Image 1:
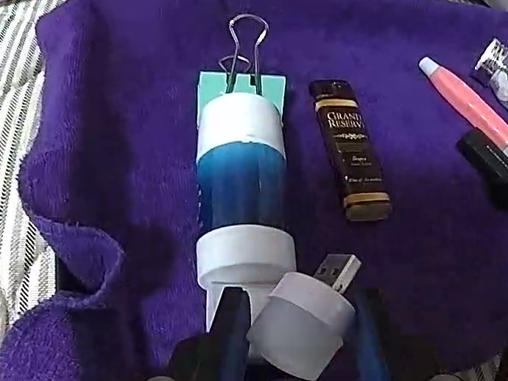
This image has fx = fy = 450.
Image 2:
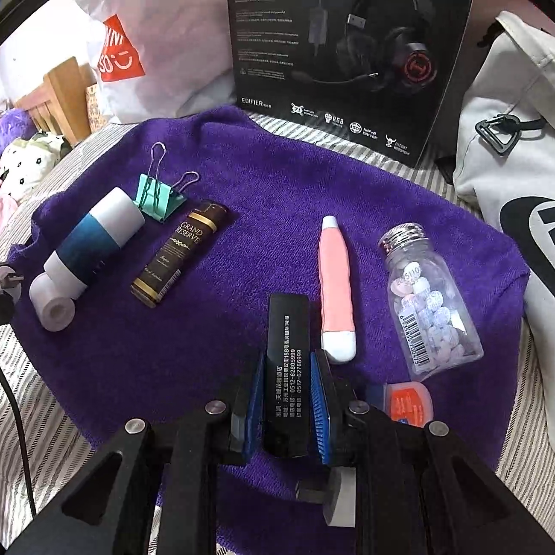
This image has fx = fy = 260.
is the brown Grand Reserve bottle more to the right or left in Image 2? left
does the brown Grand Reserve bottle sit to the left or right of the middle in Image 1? right
